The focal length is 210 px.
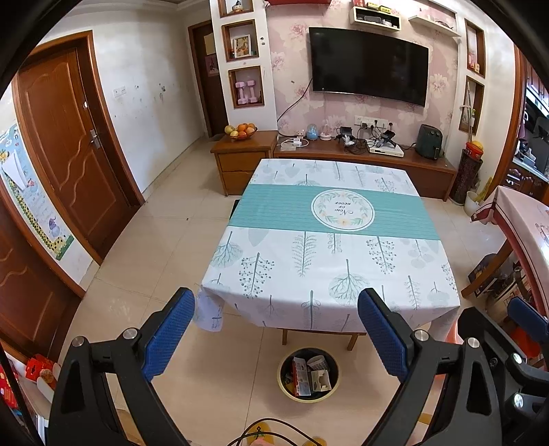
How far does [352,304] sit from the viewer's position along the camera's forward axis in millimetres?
421

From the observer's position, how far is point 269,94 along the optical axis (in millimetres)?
1570

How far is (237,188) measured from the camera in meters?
1.85

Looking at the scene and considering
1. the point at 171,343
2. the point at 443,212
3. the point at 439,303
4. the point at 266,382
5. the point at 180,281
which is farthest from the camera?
the point at 443,212

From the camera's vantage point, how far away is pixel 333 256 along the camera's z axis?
518 millimetres

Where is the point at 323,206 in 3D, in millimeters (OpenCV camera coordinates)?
(158, -82, 659)

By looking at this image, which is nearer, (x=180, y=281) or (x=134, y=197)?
(x=180, y=281)

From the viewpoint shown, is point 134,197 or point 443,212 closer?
point 443,212

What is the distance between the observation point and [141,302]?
1.18 metres

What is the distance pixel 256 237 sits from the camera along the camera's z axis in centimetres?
58.8

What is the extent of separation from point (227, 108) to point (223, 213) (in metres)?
0.99

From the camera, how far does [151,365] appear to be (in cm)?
6.2

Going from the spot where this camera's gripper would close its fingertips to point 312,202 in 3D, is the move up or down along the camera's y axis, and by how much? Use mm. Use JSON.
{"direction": "up", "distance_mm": 132}

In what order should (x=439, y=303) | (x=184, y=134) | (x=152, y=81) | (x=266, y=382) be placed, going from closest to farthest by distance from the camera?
1. (x=439, y=303)
2. (x=266, y=382)
3. (x=152, y=81)
4. (x=184, y=134)

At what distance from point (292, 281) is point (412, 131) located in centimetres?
210.6

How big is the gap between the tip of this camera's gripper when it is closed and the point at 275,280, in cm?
36.3

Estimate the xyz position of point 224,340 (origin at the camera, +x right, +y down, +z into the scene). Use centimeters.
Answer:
(-26.2, 57.8, 100.3)

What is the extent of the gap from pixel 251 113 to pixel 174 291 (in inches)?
63.52

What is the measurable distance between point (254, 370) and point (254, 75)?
84.37 inches

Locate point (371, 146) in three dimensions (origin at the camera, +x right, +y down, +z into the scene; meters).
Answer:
(0.861, -0.753, 1.604)

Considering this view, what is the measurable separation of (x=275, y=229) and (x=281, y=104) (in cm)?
162.4

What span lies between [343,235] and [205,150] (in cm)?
286.1

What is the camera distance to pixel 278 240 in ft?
1.88

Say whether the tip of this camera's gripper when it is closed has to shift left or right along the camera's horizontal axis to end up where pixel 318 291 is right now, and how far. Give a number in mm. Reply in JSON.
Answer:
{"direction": "right", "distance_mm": 101}

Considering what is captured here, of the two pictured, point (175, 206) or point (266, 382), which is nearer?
point (266, 382)

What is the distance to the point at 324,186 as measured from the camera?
741 millimetres

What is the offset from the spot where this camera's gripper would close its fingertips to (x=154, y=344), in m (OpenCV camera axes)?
(-0.049, 0.011, -0.063)
